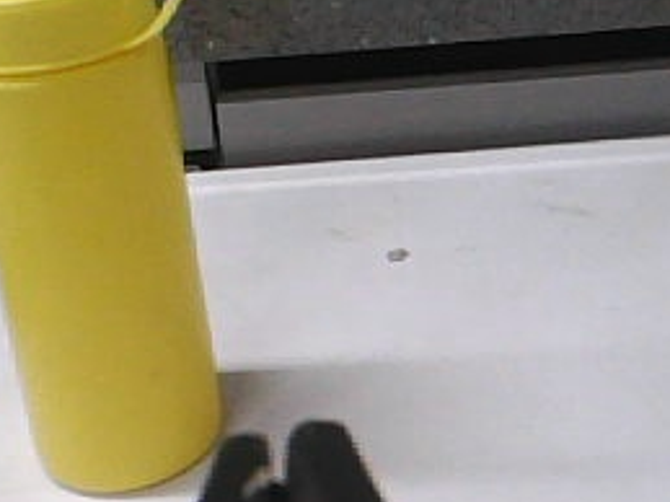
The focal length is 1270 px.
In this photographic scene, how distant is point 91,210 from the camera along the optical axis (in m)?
0.35

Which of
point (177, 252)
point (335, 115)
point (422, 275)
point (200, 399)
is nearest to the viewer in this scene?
point (177, 252)

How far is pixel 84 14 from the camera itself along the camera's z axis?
33.0 cm

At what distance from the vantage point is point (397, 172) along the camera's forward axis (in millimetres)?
583

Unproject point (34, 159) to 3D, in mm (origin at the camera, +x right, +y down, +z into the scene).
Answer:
(-81, -25, 339)

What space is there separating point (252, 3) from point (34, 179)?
9.24 inches

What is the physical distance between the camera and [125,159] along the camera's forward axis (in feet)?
1.15

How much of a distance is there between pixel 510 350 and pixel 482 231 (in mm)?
85

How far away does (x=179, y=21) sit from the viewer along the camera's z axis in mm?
559

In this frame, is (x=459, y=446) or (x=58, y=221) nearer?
(x=58, y=221)

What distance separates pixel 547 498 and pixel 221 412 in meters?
0.11

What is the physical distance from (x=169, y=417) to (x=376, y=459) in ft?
0.22

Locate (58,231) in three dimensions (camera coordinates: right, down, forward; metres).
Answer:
(-0.077, -0.005, 0.350)

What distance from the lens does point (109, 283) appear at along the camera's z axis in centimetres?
36.0

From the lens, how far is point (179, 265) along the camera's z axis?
381mm

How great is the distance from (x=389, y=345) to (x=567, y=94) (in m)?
0.19

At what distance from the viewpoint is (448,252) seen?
51.8 cm

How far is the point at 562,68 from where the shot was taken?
1.968ft

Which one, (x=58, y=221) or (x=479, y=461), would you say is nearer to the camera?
(x=58, y=221)

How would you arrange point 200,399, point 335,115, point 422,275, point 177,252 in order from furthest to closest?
point 335,115, point 422,275, point 200,399, point 177,252

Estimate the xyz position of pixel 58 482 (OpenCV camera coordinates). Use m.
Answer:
(-0.089, 0.074, 0.411)

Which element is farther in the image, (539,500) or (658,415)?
(658,415)

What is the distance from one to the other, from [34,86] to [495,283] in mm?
224
